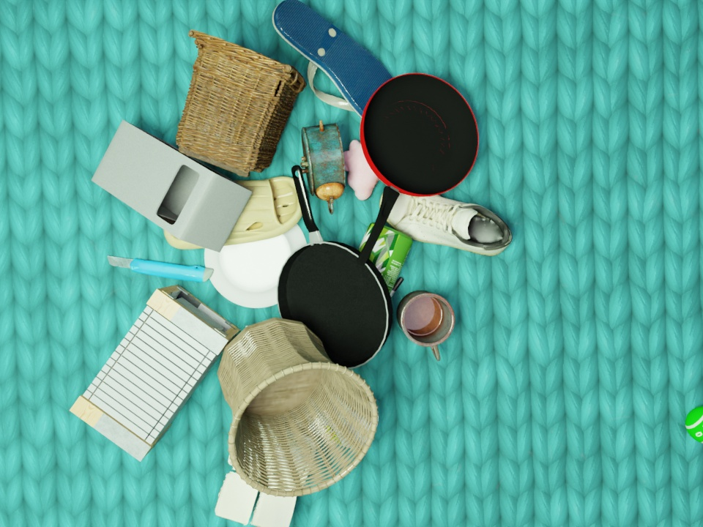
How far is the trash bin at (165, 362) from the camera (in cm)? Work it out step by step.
Edges: (202, 302), (105, 436)
Physical span across the view ~ 28.5 cm
Span in the image = sqrt((202 - 105)**2 + (436 - 302)**2) = 165 px
Focal length ~ 670 px
Distance = focal length * physical span / span in the image = 670 * 28.5 / 165 = 115.7 cm
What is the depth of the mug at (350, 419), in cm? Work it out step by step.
Edges: (326, 418), (378, 418)
Physical span across the view ~ 9.1 cm
Span in the image = 378 - 326 = 52 px
Distance = focal length * physical span / span in the image = 670 * 9.1 / 52 = 117.2 cm
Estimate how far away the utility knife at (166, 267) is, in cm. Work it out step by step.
Edges: (109, 263), (211, 275)
Physical span across the view ~ 18.7 cm
Span in the image = sqrt((211 - 109)**2 + (275 - 263)**2) = 103 px
Distance = focal length * physical span / span in the image = 670 * 18.7 / 103 = 121.6 cm
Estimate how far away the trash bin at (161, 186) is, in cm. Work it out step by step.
Edges: (105, 151), (235, 224)
Physical span across the view ~ 24.8 cm
Span in the image = sqrt((235 - 105)**2 + (224 - 151)**2) = 149 px
Distance = focal length * physical span / span in the image = 670 * 24.8 / 149 = 111.5 cm
